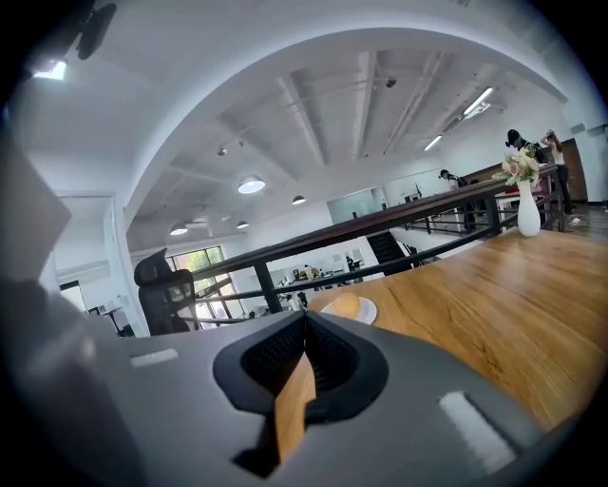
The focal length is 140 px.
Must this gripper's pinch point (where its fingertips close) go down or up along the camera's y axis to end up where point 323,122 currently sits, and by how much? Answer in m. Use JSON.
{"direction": "up", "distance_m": 3.359}

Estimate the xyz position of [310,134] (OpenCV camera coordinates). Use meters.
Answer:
(0.119, -3.069, 3.586)

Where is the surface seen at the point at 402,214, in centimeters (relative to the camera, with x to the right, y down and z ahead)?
(39.7, -10.8, 52.1)

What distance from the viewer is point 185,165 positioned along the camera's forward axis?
8.930ft

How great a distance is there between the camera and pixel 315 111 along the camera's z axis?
2870 mm

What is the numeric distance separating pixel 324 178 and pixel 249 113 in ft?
13.809

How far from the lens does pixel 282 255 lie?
2.253ft

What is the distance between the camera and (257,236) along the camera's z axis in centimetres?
683.9

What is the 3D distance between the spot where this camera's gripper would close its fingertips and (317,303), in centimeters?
39.8

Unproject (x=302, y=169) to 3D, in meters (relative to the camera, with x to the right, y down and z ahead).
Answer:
(-0.150, -3.048, 5.778)

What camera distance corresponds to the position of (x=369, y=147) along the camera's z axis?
4.761 meters

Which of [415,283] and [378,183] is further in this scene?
[378,183]

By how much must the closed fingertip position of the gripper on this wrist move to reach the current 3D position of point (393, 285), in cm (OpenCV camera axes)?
(28.7, 9.1, 29.7)

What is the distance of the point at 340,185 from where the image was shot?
6.014 metres

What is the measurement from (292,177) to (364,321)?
6.250 m

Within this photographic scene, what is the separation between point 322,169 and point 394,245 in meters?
4.342

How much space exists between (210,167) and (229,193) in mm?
1818

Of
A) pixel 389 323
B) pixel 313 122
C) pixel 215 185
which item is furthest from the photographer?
pixel 215 185

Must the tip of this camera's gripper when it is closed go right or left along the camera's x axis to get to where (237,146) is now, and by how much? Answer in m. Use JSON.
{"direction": "left", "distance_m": 1.718}

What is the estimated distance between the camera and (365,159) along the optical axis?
5.447 meters

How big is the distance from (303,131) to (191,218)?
4.933 metres

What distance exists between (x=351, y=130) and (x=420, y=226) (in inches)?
143.03

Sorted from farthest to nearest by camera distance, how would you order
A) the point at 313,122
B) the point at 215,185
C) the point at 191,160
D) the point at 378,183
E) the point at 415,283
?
the point at 378,183, the point at 215,185, the point at 313,122, the point at 191,160, the point at 415,283

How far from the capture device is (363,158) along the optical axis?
5433 millimetres

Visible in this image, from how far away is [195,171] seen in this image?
10.202ft

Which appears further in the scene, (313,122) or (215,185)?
(215,185)

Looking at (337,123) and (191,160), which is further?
(337,123)
